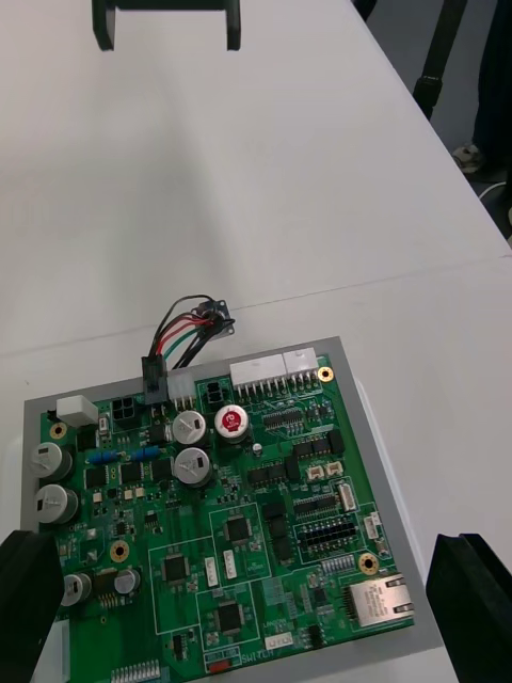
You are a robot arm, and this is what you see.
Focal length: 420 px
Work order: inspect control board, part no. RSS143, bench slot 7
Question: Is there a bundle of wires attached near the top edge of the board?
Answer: Yes, there is

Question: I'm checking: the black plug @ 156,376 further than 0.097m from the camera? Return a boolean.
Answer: True

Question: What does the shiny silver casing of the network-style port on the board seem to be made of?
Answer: Metal

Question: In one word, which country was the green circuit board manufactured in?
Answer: Unknown

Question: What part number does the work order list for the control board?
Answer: RSS143

